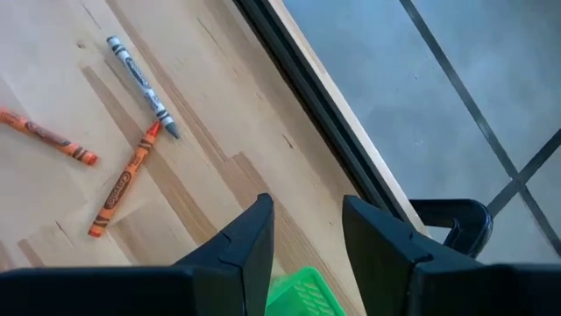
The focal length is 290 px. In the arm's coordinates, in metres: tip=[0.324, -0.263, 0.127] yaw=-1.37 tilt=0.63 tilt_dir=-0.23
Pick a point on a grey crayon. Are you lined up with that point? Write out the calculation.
Grey crayon: pixel (141, 83)
Going straight down, the gripper lands at: (250, 212)
Gap right in the image ≈ -0.091 m
Gap up in the image ≈ 0.096 m
Image right, in the arm's axes = (cos(yaw), sin(yaw)) = (cos(-1.37), sin(-1.37)) = (0.199, -0.980)
Image up, in the arm's axes = (-sin(yaw), cos(yaw)) = (0.980, 0.199)
Move = gap right * image right + gap up * image up = -0.091 * (0.199, -0.980) + 0.096 * (0.980, 0.199) = (0.076, 0.108) m
New position = tip + move = (0.324, -0.263) + (0.076, 0.108) = (0.400, -0.155) m
Length of the move = sqrt(0.076^2 + 0.108^2) = 0.132 m
Lined up (within 0.02 m)? 0.132 >= 0.02, so no
